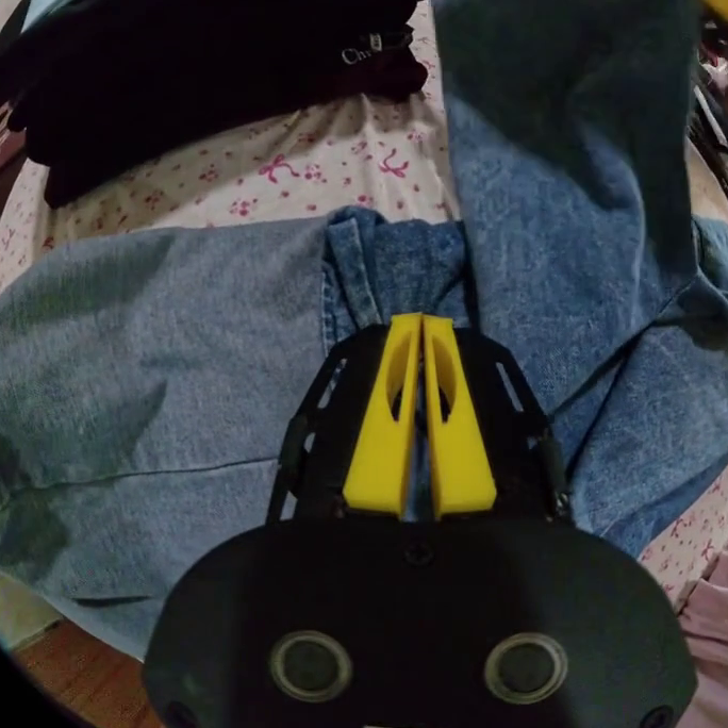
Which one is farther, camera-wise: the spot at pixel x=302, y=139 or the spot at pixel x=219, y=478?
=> The spot at pixel x=302, y=139.
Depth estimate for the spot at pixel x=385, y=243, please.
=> About 17.9 cm.
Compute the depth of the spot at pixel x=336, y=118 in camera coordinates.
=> About 22.6 cm.
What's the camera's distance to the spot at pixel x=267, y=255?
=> About 18.9 cm.
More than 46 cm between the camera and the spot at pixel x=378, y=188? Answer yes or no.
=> No.
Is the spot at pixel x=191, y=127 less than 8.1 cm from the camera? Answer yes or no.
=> No.
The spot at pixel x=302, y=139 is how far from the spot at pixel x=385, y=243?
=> About 14.7 cm.
